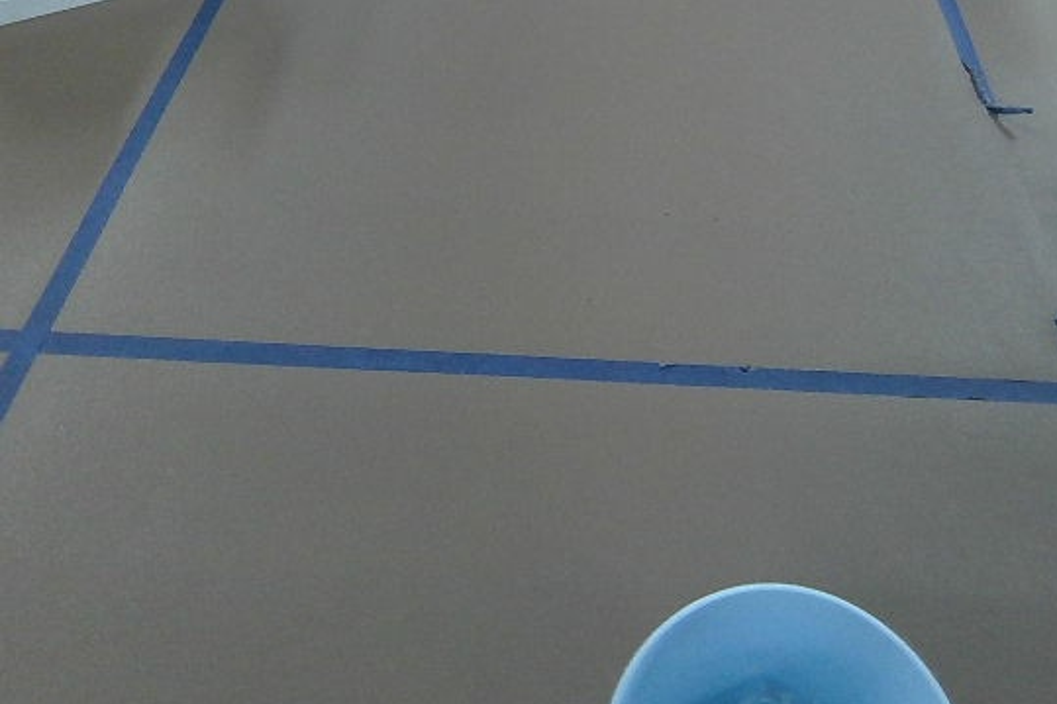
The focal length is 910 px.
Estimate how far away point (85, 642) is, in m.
0.270
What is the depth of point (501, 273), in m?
0.372
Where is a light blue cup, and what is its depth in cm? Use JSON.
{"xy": [769, 650], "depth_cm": 22.6}
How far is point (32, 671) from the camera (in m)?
0.264
